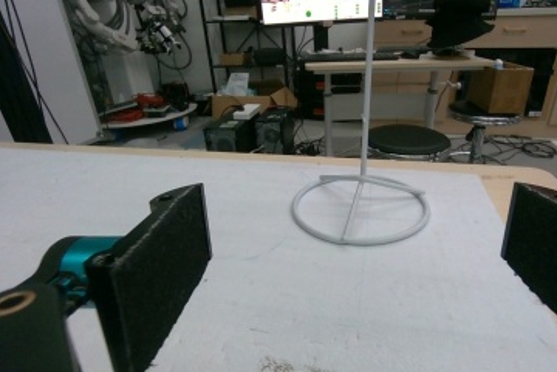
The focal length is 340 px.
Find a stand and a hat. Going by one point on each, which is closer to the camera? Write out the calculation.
Stand: at (362, 179), depth ≈ 37.8 cm
Hat: at (458, 24), depth ≈ 138.5 cm
Depths: 37.8 < 138.5
Answer: stand
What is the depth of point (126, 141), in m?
2.537
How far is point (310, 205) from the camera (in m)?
0.348
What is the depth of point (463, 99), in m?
1.648
